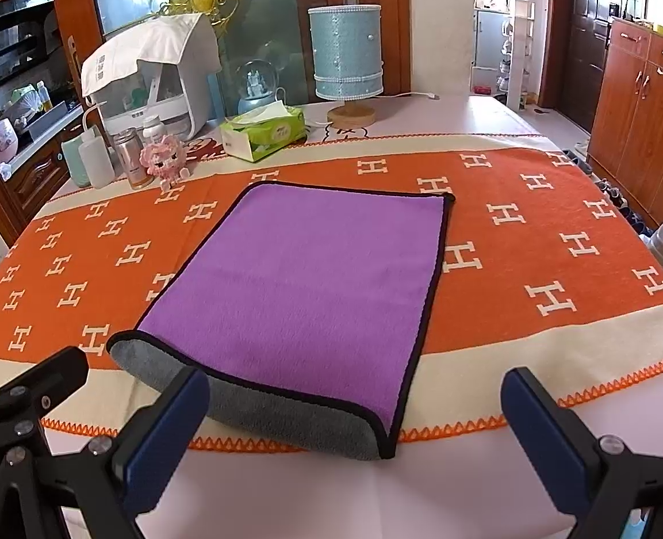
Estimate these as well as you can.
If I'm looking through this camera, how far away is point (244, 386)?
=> Roughly 28.6 cm.
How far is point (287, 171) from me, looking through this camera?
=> Roughly 55.9 cm.
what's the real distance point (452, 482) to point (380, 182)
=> Roughly 40.7 cm.
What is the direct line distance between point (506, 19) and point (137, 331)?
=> Roughly 360.4 cm.
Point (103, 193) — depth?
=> Roughly 61.5 cm.
